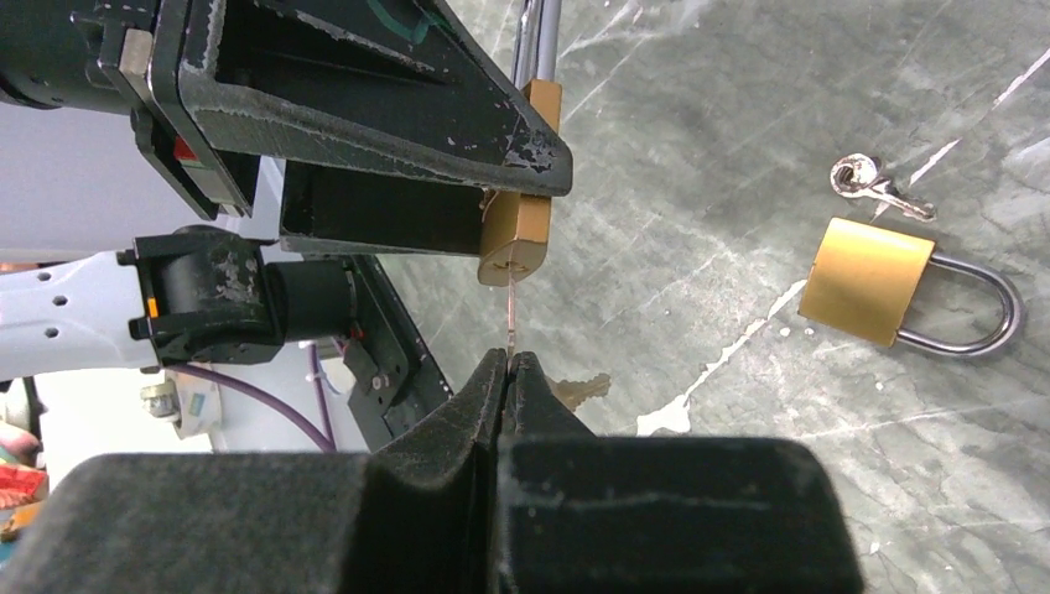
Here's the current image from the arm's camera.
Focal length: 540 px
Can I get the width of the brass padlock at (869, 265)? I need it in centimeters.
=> 3.3 cm
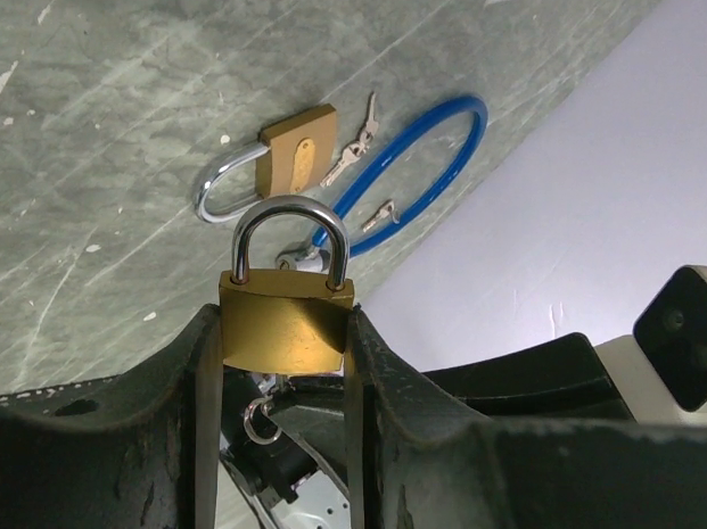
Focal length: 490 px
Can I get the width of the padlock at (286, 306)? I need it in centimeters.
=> 3.6 cm
